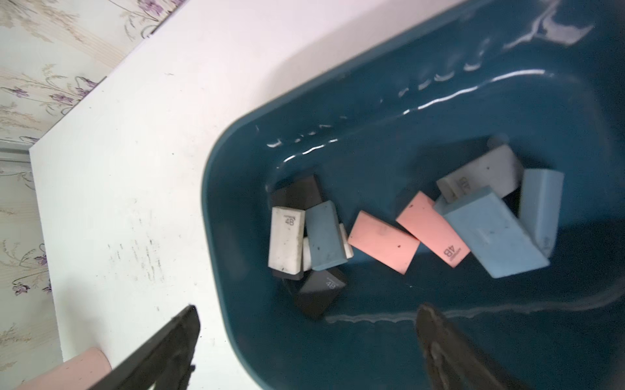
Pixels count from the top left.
Can you tell me whether the whitish eraser at pixel column 495, row 169 or the white eraser at pixel column 287, row 218 is farther from the gripper's fingertips?
(a) the white eraser
(b) the whitish eraser
b
If the whitish eraser at pixel column 495, row 169 marks the destination, how far should the dark eraser at pixel column 300, row 195 travel left/right, up/down and forward/back as the camera sees it?
(a) 11.4 cm to the right, 1.5 cm up and 5.4 cm back
(b) 11.4 cm to the left, 1.5 cm up and 5.4 cm back
a
